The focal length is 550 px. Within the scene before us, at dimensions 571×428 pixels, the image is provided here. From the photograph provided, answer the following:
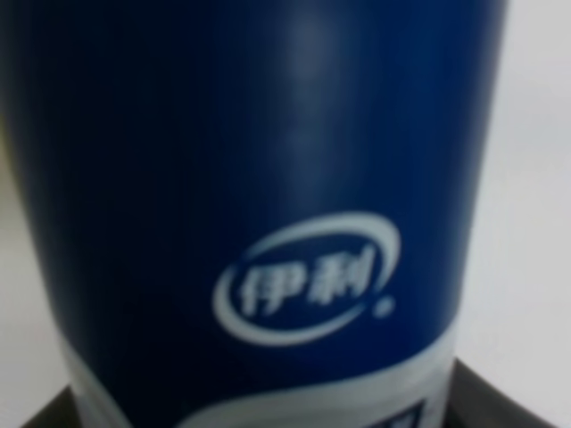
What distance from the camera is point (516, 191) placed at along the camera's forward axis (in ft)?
0.571

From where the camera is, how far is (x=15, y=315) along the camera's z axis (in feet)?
0.545

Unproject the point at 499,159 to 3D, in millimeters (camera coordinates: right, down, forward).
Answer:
(64, -21, 170)

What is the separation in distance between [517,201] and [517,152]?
0.016 metres

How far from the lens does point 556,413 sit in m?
0.201

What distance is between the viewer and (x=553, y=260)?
18.3cm

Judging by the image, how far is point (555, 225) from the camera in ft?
0.588

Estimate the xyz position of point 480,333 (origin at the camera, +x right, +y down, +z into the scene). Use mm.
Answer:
(64, 37, 188)

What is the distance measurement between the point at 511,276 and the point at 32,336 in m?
0.154

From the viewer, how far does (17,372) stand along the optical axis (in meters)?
0.171

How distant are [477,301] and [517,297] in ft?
0.046

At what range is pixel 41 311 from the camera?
16.7 centimetres

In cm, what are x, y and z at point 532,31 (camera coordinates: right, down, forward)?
(7.0, -5.6, 16.0)

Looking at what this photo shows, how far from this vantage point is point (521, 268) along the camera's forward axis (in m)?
0.182

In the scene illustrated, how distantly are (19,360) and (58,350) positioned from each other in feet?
0.041

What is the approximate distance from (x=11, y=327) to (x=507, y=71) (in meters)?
0.167

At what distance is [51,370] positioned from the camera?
0.173 m
